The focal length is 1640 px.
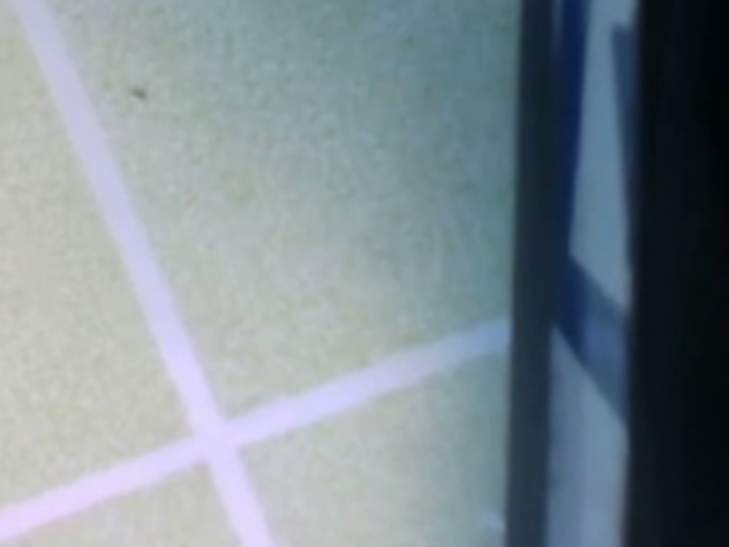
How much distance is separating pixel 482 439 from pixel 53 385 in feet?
0.121

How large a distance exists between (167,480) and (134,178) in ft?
0.086

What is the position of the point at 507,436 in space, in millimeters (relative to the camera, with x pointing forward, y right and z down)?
(142, 12, 14)

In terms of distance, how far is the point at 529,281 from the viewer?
0.459 feet

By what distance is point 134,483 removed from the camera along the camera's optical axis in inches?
5.59

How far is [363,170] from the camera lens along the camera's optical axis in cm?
13.8

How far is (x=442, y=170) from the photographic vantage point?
0.138 metres

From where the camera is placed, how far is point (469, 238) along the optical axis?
0.139 m

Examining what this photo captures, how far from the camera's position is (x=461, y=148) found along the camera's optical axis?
0.453ft

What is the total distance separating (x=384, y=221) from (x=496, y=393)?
0.70 inches

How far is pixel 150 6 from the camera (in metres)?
0.136

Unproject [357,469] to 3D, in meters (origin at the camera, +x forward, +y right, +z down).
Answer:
(0.142, -0.001, 0.017)

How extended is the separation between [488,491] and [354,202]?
28mm

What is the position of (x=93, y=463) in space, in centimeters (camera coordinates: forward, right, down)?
(14.2, -2.3, 1.6)

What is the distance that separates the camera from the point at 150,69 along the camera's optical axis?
0.448 ft

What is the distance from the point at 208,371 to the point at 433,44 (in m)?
0.034

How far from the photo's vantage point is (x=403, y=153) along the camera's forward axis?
5.43 inches
